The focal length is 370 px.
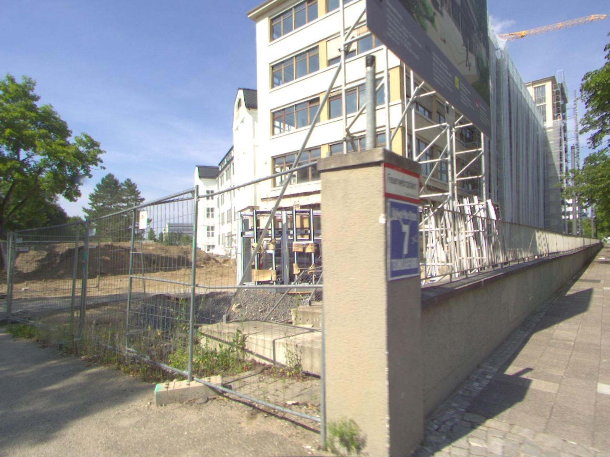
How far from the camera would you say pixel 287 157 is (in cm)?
3195

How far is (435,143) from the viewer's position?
5637 millimetres

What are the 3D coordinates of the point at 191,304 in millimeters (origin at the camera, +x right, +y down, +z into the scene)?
(-2896, 1883, 9618)

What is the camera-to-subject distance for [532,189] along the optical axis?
54.2 m

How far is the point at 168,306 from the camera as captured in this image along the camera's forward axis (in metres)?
9.67

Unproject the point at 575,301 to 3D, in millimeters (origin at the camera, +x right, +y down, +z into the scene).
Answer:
(6532, 1695, 8871)

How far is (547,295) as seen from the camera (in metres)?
8.66

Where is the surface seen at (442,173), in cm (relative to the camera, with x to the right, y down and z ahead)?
(1118, -427, 3021)

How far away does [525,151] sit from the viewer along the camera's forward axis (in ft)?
165

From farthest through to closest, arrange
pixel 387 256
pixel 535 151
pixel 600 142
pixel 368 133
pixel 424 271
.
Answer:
pixel 535 151 > pixel 600 142 > pixel 424 271 > pixel 368 133 > pixel 387 256

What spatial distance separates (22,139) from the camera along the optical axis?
21.7 m

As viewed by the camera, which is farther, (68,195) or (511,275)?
(68,195)

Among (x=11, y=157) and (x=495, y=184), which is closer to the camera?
(x=11, y=157)

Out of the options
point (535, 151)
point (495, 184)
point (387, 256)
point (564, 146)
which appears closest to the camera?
point (387, 256)

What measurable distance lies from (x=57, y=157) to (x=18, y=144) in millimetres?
2116

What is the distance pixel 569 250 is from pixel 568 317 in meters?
9.63

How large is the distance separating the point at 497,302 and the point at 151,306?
746cm

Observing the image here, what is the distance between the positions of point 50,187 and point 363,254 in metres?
24.4

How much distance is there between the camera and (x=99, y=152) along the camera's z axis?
25067mm

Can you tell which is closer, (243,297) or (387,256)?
(387,256)

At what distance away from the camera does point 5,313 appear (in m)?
9.67

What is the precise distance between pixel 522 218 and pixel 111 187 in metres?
77.0

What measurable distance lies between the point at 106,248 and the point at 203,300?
19.8m
